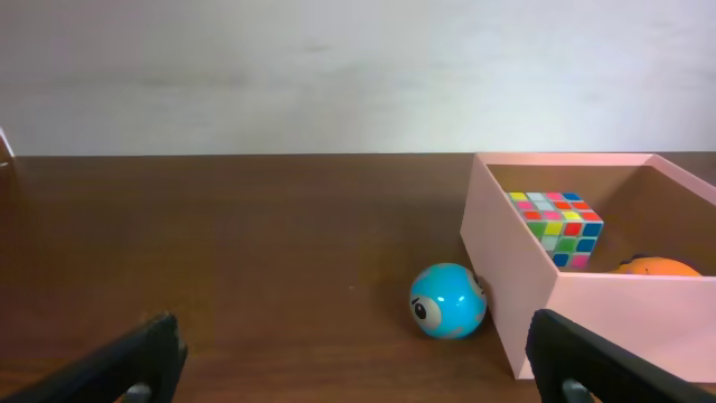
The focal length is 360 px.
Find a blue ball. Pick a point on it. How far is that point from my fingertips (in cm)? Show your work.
Where the fingertips would meet: at (354, 331), depth ≈ 9.5 cm
Blue ball: at (448, 301), depth ≈ 26.5 cm
Ahead = object depth - fingertip depth = 26.5 - 9.5 = 17.0 cm
Right of the fingertips ≈ 6.6 cm
Down from the fingertips ≈ 3.9 cm
Total distance = √(ahead² + right² + down²) = √(17.0² + 6.6² + 3.9²) = 18.6 cm
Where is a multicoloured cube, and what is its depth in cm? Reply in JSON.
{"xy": [556, 227], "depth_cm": 34.6}
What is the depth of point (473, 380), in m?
0.264
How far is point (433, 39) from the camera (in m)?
0.537
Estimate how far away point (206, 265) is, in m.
0.368
